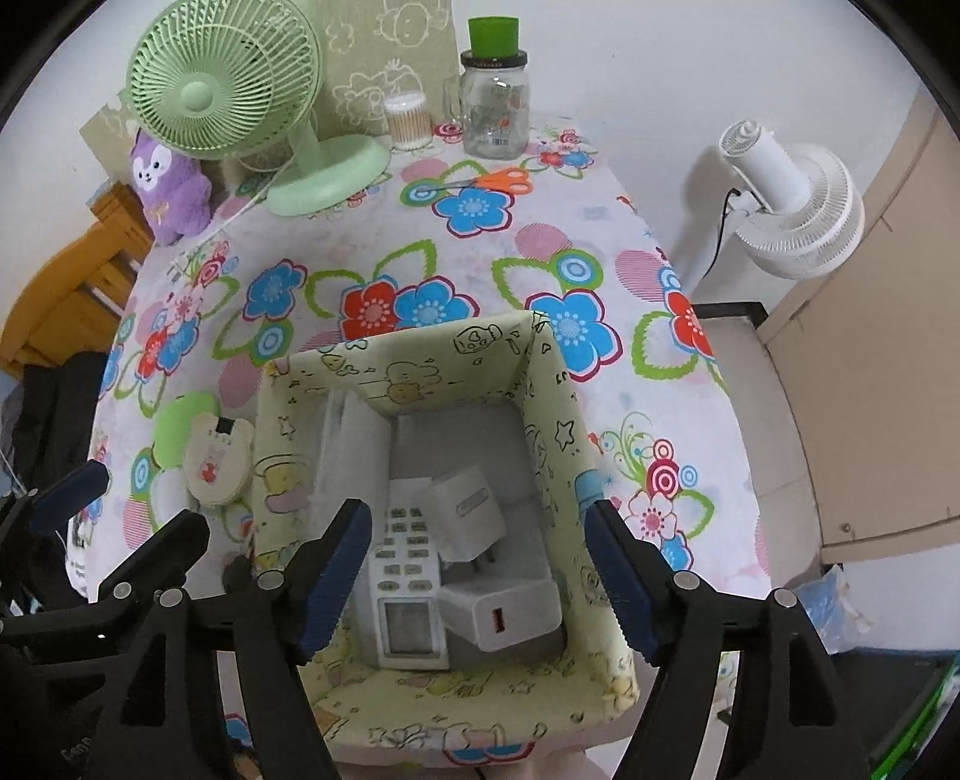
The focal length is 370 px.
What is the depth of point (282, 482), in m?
0.17
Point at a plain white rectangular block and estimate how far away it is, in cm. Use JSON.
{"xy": [458, 504], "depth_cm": 19.3}
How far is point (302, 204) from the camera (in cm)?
36.0
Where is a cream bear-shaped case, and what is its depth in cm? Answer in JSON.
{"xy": [218, 456], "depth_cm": 24.9}
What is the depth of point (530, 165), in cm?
37.1
